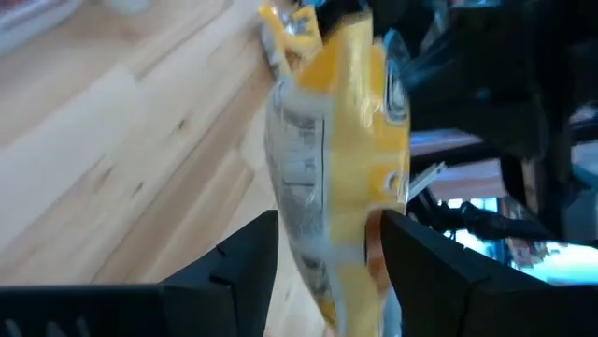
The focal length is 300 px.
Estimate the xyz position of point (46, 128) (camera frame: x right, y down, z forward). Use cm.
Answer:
(-18.3, -3.0, 21.4)

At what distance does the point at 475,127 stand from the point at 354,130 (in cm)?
7.1

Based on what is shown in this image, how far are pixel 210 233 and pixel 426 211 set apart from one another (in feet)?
2.03

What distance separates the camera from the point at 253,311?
7.3 cm

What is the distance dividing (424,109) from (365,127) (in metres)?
0.05

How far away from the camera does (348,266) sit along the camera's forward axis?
11.0 centimetres

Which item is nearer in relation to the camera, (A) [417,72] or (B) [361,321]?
(B) [361,321]

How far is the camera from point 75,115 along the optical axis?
229mm

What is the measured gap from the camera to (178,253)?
0.909 ft

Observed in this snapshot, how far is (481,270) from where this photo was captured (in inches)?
2.49

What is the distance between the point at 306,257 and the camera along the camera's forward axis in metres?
0.11

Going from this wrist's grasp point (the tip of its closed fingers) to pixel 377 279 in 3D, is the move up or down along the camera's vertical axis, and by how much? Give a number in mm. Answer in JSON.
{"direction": "down", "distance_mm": 22}

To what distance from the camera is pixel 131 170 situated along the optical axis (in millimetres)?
255

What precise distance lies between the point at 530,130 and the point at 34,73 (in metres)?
0.31

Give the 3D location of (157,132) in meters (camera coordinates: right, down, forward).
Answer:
(-0.134, -0.036, 0.279)

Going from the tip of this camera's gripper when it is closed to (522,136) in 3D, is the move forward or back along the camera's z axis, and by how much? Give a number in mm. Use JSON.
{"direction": "forward", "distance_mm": 22}

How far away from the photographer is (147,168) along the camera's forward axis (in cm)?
26.6

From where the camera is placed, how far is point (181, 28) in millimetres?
318

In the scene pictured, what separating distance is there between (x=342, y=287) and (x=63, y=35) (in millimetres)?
276

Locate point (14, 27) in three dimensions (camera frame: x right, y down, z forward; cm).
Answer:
(-20.0, -10.0, 20.9)

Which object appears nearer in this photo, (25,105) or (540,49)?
(540,49)

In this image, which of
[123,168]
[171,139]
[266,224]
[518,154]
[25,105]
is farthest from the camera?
[171,139]

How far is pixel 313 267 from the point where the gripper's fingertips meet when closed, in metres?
0.02

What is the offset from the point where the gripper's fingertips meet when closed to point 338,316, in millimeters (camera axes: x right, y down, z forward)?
(4, 36, 6)

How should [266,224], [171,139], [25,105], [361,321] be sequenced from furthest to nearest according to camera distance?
[171,139] > [25,105] > [361,321] > [266,224]
